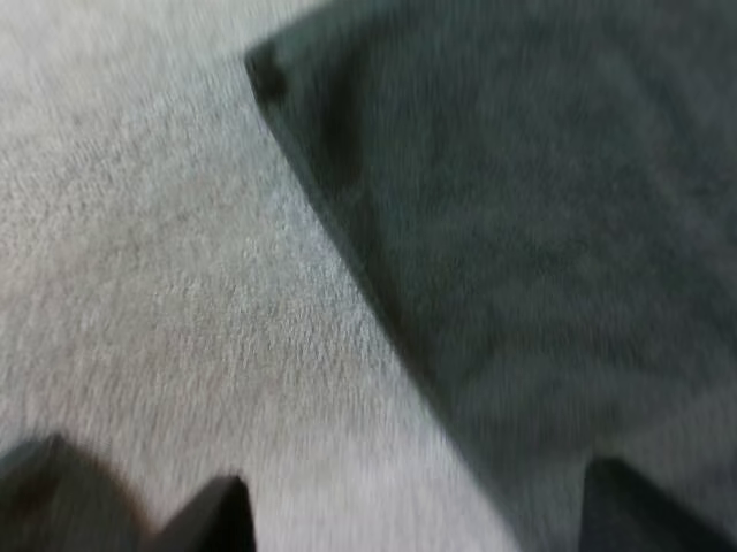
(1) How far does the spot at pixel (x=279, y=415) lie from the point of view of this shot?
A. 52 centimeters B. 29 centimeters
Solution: B.
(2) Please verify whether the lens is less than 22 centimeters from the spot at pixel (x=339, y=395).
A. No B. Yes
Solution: A.
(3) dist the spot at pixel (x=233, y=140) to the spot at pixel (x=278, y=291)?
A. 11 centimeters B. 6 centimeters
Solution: B.
